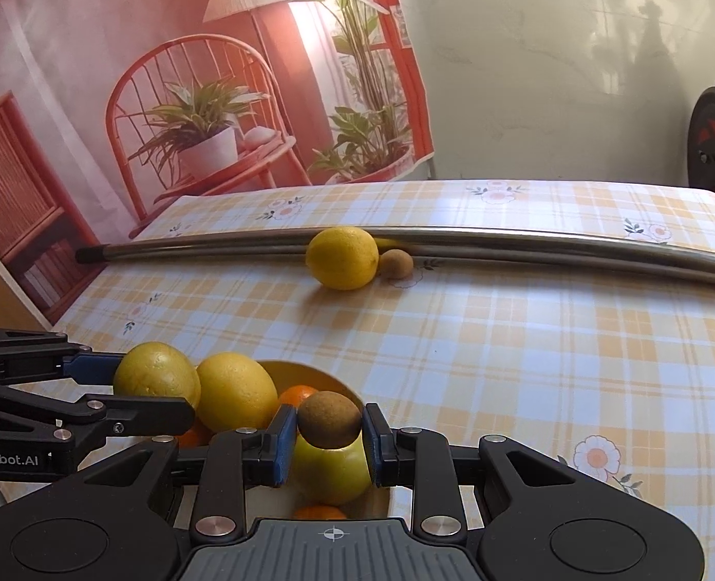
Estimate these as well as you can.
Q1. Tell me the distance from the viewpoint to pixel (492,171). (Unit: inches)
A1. 52.6in.

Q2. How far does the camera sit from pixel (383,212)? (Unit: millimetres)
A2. 432mm.

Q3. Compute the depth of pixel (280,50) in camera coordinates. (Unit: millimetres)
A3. 774mm.

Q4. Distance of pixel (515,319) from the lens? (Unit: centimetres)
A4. 26.8cm.

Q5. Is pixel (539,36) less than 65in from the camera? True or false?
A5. True.

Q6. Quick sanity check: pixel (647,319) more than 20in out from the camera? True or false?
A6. False.

